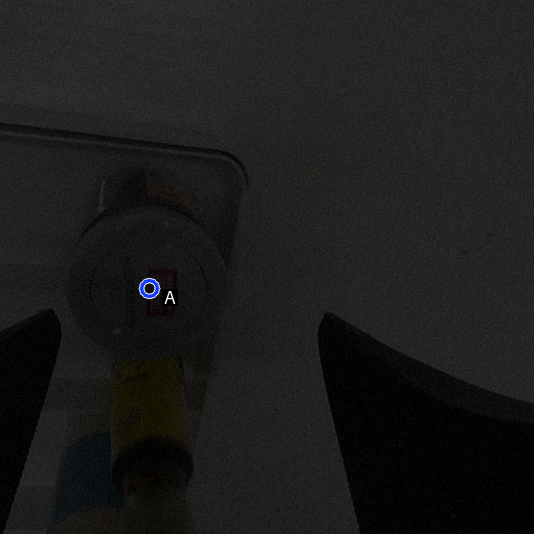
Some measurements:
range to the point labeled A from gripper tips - 24 mm
